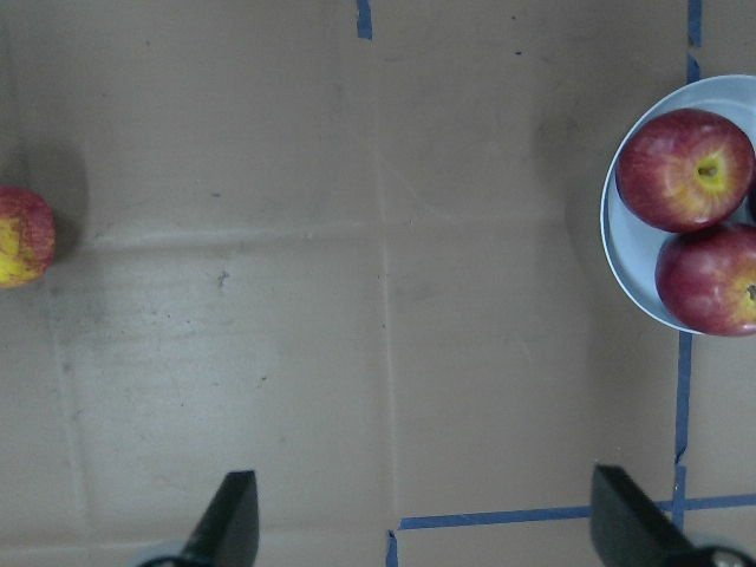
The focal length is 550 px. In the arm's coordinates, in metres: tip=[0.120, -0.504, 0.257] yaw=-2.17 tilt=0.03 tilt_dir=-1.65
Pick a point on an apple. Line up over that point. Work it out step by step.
Apple: at (686, 168)
Going straight down, the gripper lands at: (389, 331)
Offset right in the image ~ 0.182 m
Offset up in the image ~ 0.110 m
Image right, in the arm's axes = (cos(yaw), sin(yaw)) = (cos(-2.17), sin(-2.17)) = (-0.564, -0.826)
Image up, in the arm's axes = (-sin(yaw), cos(yaw)) = (0.826, -0.564)
Move = offset right * image right + offset up * image up = 0.182 * (-0.564, -0.826) + 0.110 * (0.826, -0.564) = (-0.012, -0.212) m
Target = tip + move = (0.120, -0.504) + (-0.012, -0.212) = (0.108, -0.716) m
Length of the move = sqrt((-0.012)**2 + (-0.212)**2) = 0.212 m
Already lined up (within 0.02 m)? 0.212 >= 0.02, so no
